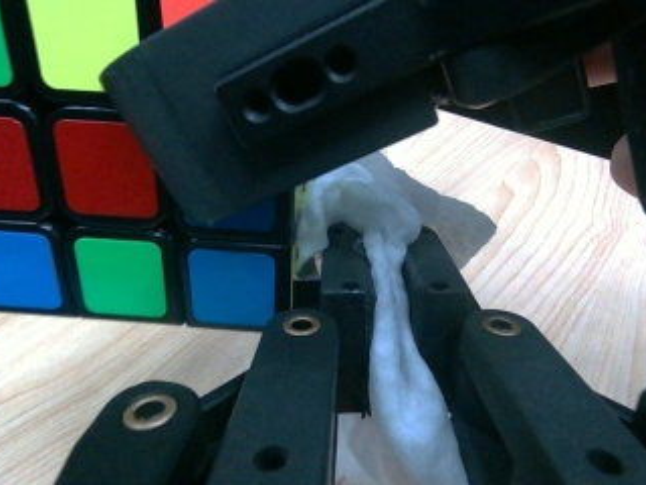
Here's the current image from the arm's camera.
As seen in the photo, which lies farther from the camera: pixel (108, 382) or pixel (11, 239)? pixel (108, 382)
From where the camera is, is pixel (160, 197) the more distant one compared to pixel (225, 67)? Yes.
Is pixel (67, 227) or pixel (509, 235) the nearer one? pixel (67, 227)
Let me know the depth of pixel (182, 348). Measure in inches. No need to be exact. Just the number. 8
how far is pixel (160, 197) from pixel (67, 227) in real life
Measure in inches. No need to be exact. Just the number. 1
